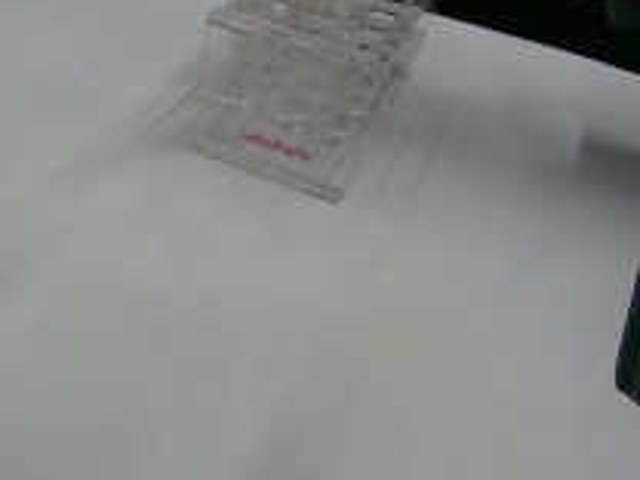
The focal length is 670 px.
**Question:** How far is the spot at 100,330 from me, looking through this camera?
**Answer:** 23.6 cm

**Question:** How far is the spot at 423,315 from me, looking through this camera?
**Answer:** 27.9 cm

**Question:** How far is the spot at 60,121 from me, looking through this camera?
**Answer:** 32.7 cm

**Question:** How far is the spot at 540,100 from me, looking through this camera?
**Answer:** 45.2 cm

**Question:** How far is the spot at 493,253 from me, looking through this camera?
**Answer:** 32.1 cm

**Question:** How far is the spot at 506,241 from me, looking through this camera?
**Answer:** 33.0 cm

